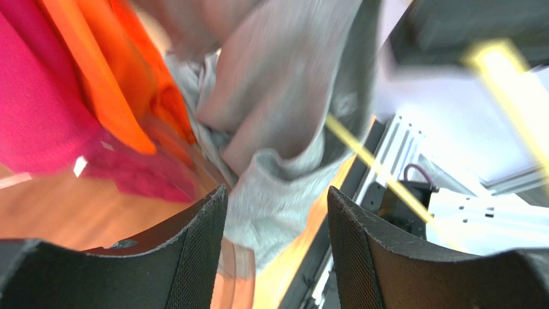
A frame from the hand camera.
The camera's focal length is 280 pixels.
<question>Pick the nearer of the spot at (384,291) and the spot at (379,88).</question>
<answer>The spot at (384,291), I think.</answer>
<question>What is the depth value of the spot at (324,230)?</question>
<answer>About 19.1 in.</answer>
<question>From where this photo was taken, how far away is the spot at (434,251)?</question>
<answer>Depth: 2.7 in.</answer>
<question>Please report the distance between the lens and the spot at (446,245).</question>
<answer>It's 14.2 in away.</answer>
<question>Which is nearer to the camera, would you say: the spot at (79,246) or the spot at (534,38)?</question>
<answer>I'd say the spot at (534,38).</answer>
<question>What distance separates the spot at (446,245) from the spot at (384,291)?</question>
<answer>Estimated: 14.1 in.</answer>
